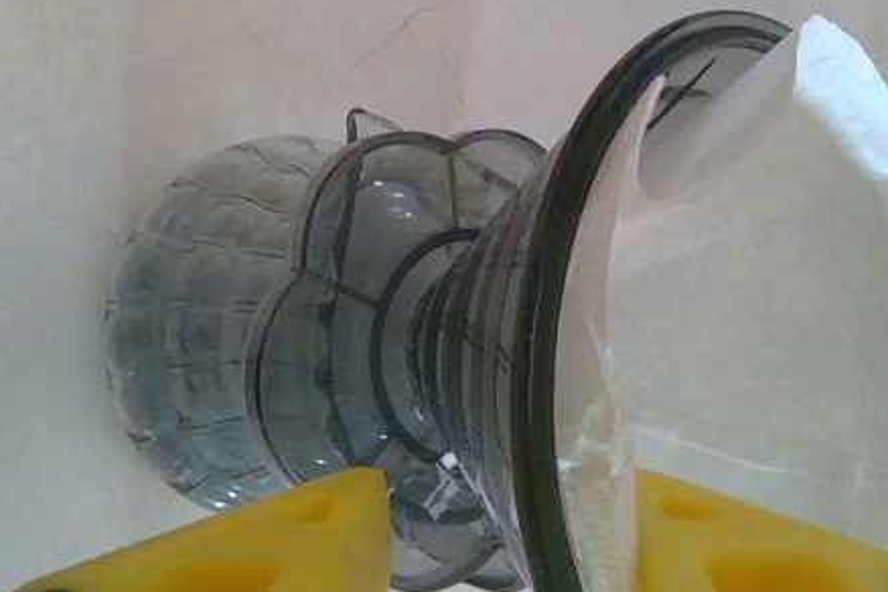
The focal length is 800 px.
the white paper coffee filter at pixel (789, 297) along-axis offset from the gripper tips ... 54 mm
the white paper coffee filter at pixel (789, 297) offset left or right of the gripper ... 53 mm to the right
